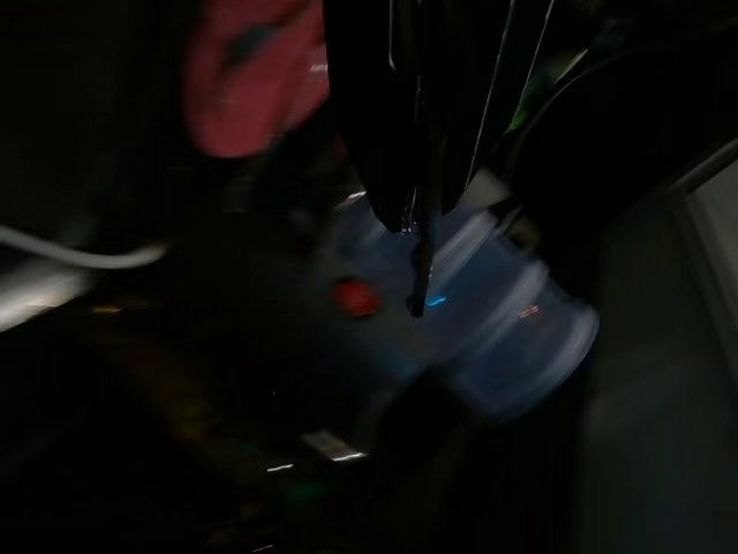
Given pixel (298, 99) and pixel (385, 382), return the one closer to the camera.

pixel (298, 99)

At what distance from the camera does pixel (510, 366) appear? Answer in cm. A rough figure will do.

58

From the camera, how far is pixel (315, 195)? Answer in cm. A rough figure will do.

40

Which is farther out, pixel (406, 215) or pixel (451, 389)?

pixel (451, 389)

